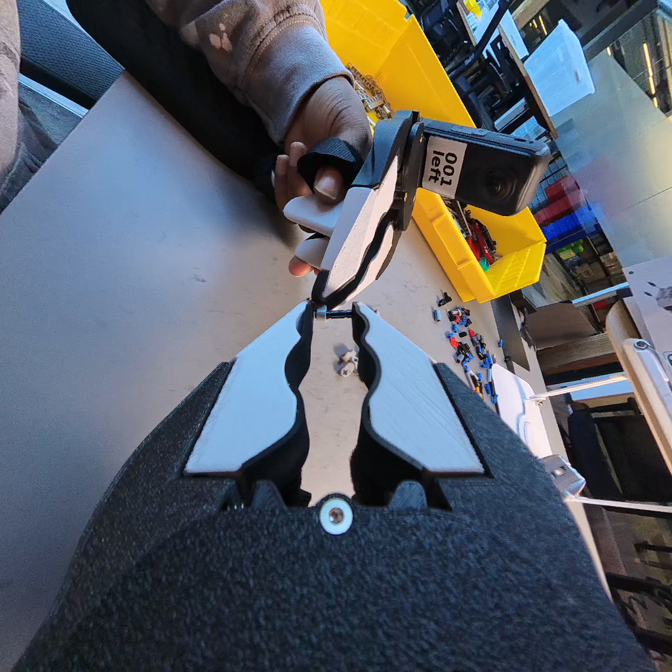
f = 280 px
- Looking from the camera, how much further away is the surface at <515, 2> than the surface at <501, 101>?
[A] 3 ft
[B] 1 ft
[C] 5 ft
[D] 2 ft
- D
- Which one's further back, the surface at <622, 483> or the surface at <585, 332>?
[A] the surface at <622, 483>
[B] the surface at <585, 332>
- B
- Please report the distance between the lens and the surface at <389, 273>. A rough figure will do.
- 1 ft
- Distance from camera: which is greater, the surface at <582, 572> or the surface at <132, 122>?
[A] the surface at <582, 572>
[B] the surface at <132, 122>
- B
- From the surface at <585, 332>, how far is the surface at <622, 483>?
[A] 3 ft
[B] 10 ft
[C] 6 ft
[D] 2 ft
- A
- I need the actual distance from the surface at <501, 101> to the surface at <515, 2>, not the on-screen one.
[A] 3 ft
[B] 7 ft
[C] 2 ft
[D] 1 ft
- B
